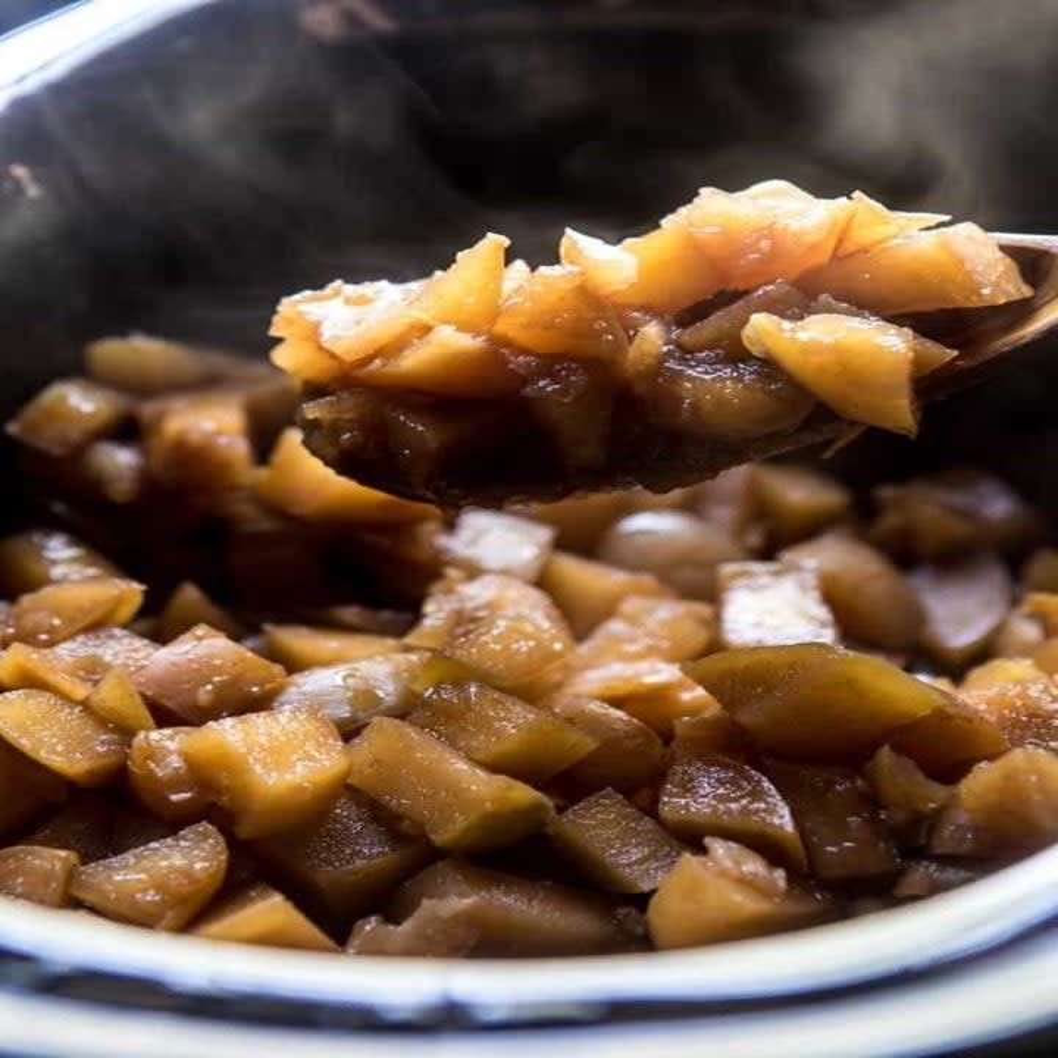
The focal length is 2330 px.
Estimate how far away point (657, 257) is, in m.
0.27
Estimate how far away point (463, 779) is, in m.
0.25
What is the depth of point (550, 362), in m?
0.27
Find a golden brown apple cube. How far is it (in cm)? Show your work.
Pixel: (495, 916)
Edge pixels: (360, 925), (637, 922)
Span in the image = √((637 − 360)² + (925 − 922)²) = 277 px
Actual span ≈ 2.9 cm
Depth = focal length × actual span ÷ span in the image = 2330 × 2.9 ÷ 277 = 24.4 cm
